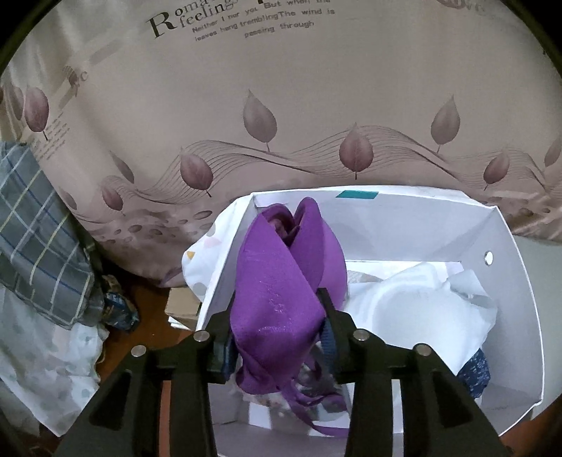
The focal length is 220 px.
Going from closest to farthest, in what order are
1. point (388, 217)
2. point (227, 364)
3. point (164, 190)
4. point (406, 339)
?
1. point (227, 364)
2. point (406, 339)
3. point (388, 217)
4. point (164, 190)

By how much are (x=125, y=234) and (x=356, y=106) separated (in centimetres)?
65.2

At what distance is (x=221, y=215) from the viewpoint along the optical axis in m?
0.410

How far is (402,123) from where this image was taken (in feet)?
0.832

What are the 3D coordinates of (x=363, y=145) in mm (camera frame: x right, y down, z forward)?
(132, -150, 305)

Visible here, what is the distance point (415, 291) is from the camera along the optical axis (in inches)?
6.86

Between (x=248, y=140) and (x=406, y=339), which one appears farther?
(x=248, y=140)

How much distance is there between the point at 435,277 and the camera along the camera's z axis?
195 mm

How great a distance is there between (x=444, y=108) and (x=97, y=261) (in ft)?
3.974

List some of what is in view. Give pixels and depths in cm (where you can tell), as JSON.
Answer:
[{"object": "white box", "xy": [509, 281]}, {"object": "purple bra", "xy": [281, 274], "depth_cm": 9.9}]

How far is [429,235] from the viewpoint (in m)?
0.212

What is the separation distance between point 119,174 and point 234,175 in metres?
0.264

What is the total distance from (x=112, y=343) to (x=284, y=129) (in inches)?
44.31

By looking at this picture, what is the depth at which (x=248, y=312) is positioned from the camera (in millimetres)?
88

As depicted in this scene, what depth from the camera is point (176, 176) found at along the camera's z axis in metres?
0.376

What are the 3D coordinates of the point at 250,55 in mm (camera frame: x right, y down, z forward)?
(-38, -238, 204)

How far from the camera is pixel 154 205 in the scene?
0.432 meters

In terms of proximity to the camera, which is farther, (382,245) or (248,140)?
(248,140)
